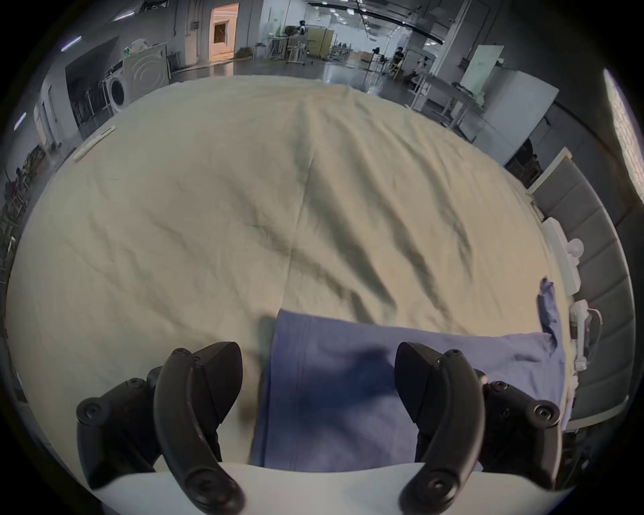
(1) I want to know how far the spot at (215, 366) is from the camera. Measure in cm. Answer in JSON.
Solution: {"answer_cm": 6.9}
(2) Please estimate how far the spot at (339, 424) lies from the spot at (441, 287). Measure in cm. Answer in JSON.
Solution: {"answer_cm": 13.5}
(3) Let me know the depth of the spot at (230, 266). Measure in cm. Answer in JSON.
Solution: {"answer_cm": 12.2}
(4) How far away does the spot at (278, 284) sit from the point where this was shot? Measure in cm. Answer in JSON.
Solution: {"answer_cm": 12.3}
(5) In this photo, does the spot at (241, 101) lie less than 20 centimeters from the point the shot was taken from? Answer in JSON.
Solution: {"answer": false}
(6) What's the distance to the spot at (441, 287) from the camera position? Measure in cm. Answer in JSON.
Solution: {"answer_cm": 14.7}
